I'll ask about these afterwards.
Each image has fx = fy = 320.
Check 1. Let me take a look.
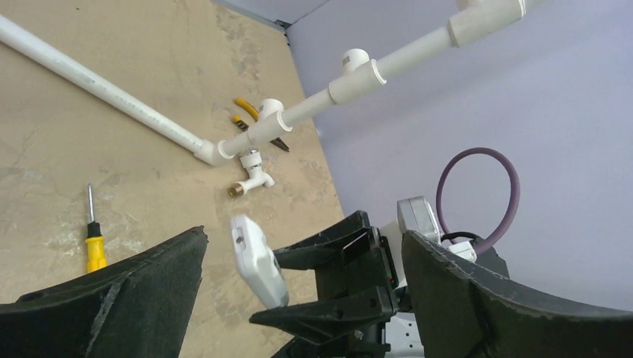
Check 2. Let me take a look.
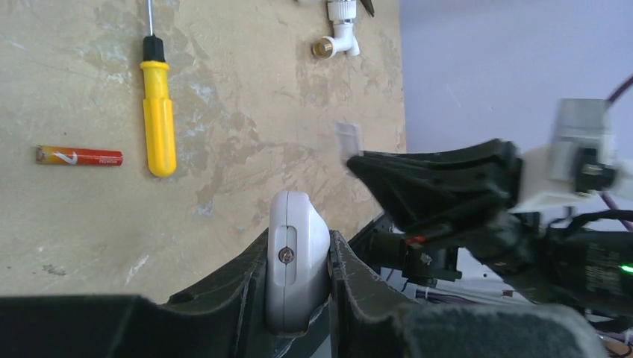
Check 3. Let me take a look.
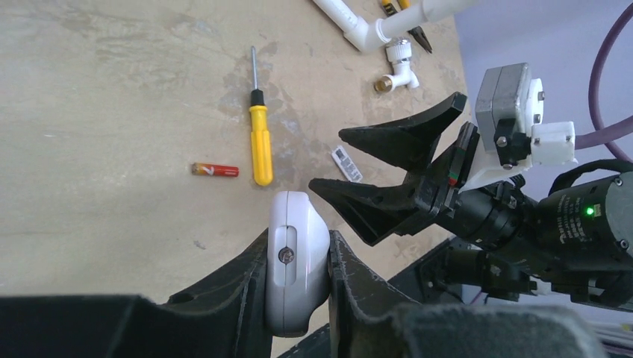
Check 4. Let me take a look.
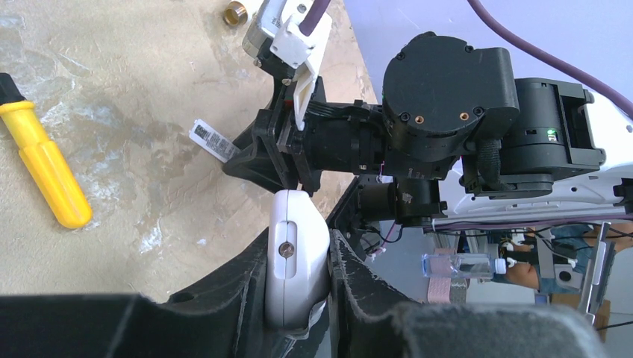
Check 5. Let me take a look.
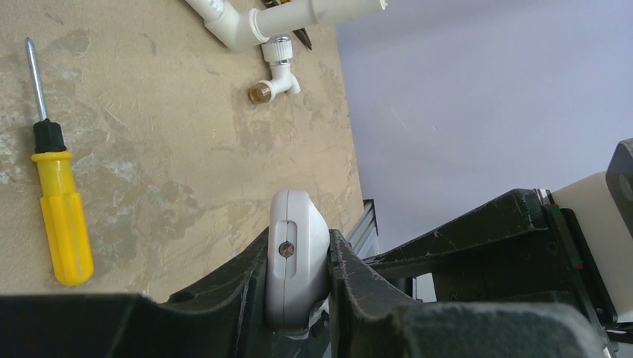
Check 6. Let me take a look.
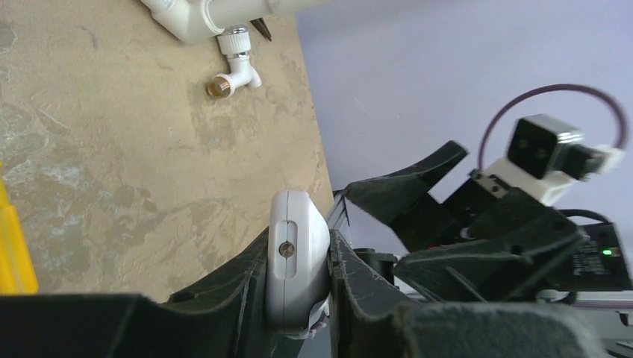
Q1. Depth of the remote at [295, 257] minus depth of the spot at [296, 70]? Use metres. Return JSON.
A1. {"result_m": -0.526}

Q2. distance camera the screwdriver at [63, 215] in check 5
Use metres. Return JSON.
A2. {"result_m": 0.186}

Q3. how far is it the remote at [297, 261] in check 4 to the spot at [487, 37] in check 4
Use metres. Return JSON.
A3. {"result_m": 0.665}

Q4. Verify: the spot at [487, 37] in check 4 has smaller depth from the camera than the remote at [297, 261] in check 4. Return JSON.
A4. {"result": false}

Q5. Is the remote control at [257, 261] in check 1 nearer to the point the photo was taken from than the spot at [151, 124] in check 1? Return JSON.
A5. {"result": true}

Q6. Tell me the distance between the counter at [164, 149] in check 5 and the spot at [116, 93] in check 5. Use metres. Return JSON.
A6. {"result_m": 0.055}

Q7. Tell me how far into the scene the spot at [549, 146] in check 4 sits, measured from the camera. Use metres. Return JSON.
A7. {"result_m": 0.209}

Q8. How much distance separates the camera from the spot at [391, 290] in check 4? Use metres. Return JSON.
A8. {"result_m": 0.079}

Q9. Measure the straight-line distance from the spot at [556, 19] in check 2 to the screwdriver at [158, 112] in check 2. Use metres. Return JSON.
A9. {"result_m": 0.710}

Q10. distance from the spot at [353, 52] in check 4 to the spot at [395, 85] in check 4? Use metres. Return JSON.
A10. {"result_m": 0.504}

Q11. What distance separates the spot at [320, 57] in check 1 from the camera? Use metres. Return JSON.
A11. {"result_m": 0.909}

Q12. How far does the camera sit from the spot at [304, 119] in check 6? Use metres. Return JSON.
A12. {"result_m": 0.642}

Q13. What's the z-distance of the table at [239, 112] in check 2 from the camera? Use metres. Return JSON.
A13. {"result_m": 0.311}

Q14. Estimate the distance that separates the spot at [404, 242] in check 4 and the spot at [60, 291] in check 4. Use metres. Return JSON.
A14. {"result_m": 0.630}

